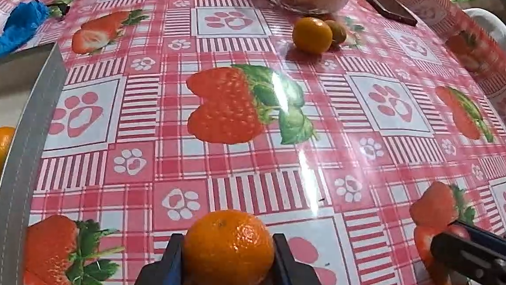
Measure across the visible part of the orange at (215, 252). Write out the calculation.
Real size ≈ 3.7 cm
Edges: (182, 255), (273, 249)
Size in the image = √((273 − 182)² + (255 − 249)²) = 91 px
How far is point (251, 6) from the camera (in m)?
0.26
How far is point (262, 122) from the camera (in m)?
0.17
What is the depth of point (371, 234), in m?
0.13
